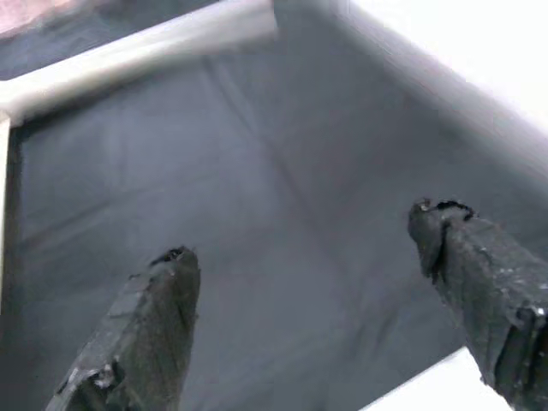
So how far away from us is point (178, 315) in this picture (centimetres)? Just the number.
8.3
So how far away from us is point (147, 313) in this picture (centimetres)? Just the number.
7.0
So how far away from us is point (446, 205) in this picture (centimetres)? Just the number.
9.3
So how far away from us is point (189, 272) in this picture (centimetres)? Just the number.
9.4
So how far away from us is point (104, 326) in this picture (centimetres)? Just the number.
6.6
